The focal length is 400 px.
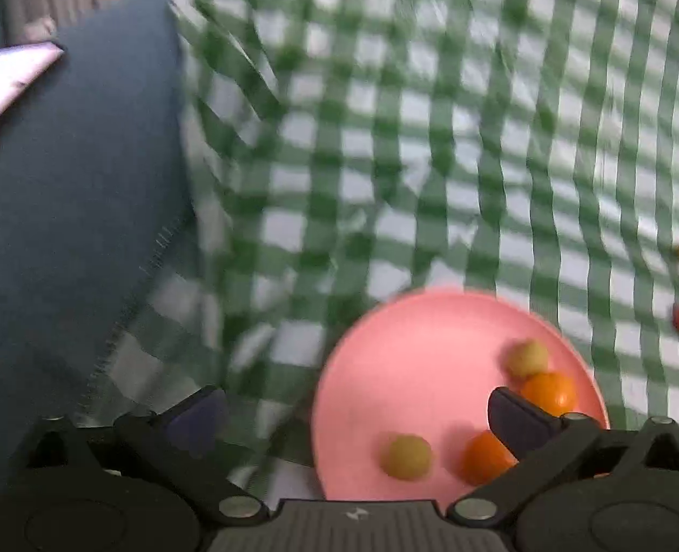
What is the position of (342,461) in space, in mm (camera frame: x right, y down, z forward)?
(1, 101, 203)

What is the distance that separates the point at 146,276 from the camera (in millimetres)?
244

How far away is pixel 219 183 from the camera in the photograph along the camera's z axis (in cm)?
27.8

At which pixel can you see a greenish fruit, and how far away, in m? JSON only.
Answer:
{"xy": [405, 457], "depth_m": 0.201}

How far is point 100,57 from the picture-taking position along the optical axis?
0.638ft

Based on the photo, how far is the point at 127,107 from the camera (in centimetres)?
19.7

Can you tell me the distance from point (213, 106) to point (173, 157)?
0.210 feet

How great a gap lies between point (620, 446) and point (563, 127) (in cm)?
43.4

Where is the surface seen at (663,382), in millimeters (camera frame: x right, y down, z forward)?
(285, 91, 258)

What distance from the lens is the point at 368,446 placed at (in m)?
0.215

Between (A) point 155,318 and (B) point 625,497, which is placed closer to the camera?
(B) point 625,497

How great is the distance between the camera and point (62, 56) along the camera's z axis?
0.561 ft

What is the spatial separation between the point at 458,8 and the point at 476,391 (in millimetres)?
393

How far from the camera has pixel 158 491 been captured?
0.192ft

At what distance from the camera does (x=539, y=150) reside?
1.329ft

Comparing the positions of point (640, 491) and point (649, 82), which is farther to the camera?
point (649, 82)

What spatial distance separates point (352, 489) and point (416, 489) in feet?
0.126

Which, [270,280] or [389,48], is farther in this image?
[389,48]
